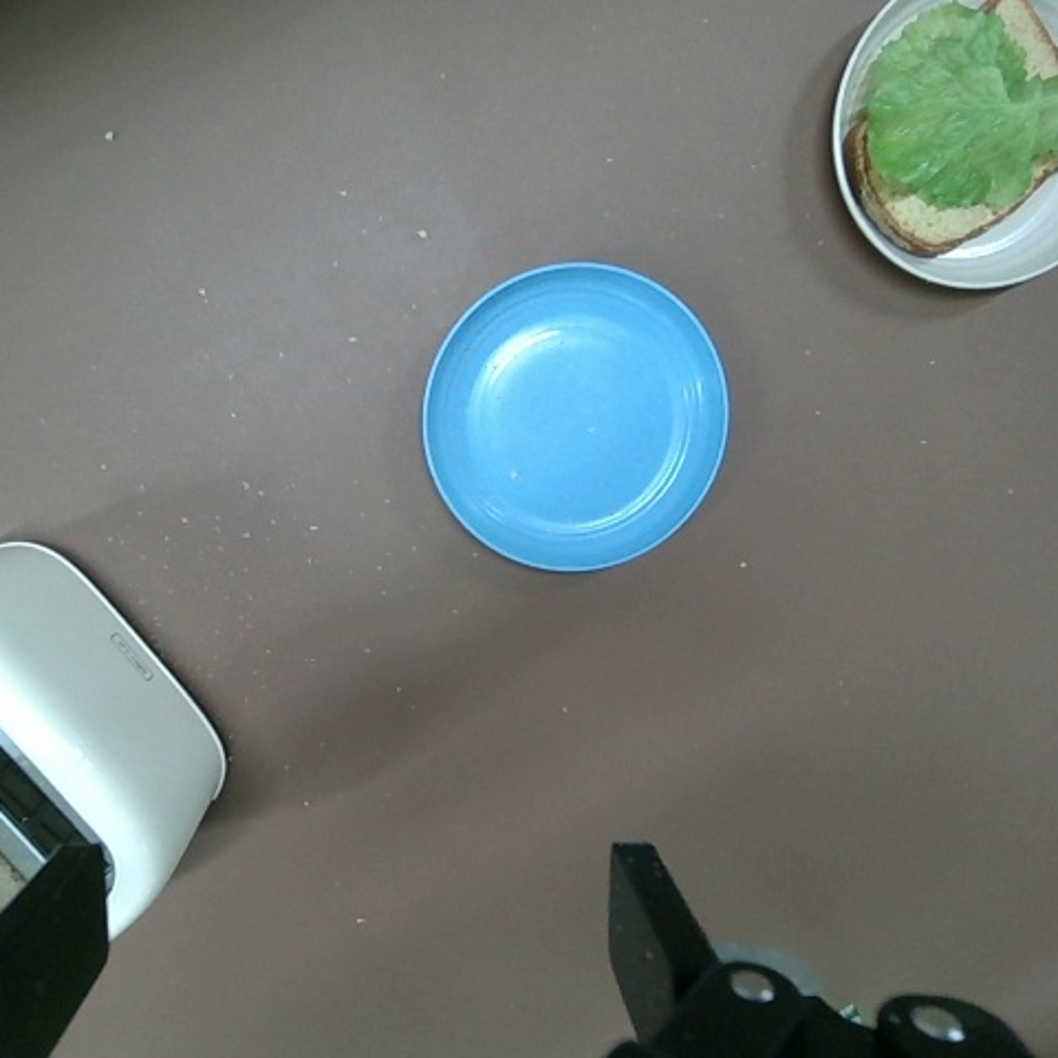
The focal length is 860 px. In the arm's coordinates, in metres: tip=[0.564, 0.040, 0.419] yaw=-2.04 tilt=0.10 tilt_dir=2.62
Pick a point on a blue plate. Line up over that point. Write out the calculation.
Blue plate: pixel (576, 386)
Spot straight below the gripper: (403, 516)
Error right in the image ≈ 0.116 m
Error up in the image ≈ 0.086 m
Image right, in the arm's axes = (cos(yaw), sin(yaw)) = (cos(-2.04), sin(-2.04)) = (-0.452, -0.892)
Image up, in the arm's axes = (-sin(yaw), cos(yaw)) = (0.892, -0.452)
Move = error right × image right + error up × image up = 0.116 × (-0.452, -0.892) + 0.086 × (0.892, -0.452) = (0.024, -0.142) m
New position = tip + move = (0.564, 0.040) + (0.024, -0.142) = (0.588, -0.102) m
Distance to move = √(0.024² + (-0.142)²) = 0.144 m
Lined up to begin with (within 0.02 m)? 0.144 ≥ 0.02, so no
